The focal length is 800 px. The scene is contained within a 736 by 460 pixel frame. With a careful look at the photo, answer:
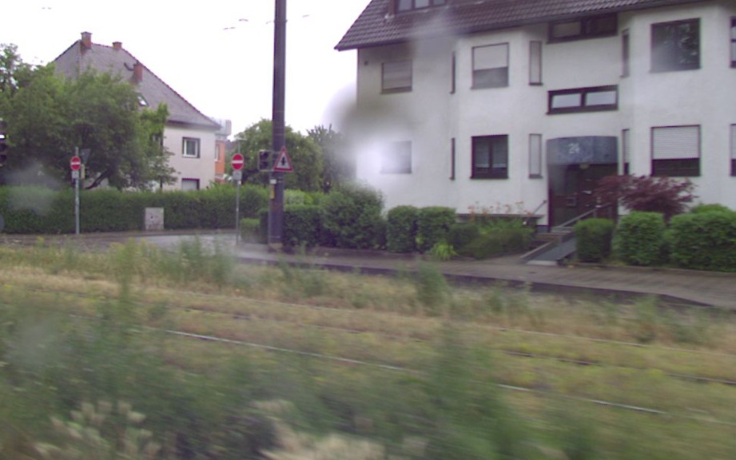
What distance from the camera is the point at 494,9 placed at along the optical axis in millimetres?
25520

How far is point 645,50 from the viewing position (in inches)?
902

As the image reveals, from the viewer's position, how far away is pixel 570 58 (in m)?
24.5

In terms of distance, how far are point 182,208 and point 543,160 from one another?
19262 millimetres

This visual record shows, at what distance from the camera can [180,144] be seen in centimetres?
5434

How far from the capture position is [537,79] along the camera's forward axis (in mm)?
24895

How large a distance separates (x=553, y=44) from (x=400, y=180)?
6.58 m

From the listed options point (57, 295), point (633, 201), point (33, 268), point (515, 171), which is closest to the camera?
point (57, 295)

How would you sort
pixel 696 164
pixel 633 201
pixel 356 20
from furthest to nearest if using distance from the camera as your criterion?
1. pixel 356 20
2. pixel 696 164
3. pixel 633 201

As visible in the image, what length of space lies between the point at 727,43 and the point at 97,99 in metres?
24.4

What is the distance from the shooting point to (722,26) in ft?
72.2

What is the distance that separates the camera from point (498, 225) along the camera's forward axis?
961 inches

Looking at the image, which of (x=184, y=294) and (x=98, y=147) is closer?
(x=184, y=294)

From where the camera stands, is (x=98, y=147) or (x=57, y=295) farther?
(x=98, y=147)

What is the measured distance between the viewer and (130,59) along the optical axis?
56238mm

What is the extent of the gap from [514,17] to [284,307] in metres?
16.3

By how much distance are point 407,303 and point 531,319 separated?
5.78 ft

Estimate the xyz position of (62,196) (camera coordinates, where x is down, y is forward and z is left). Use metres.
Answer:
(-1.40, 33.36, 13.35)

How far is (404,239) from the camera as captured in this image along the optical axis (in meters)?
22.2

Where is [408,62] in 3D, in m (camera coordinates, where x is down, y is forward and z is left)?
(-5.60, 27.67, -1.36)

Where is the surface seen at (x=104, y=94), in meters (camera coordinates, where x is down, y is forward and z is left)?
(-6.15, 35.84, 12.36)

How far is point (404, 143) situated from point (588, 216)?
9.24 meters

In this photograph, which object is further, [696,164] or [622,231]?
[696,164]
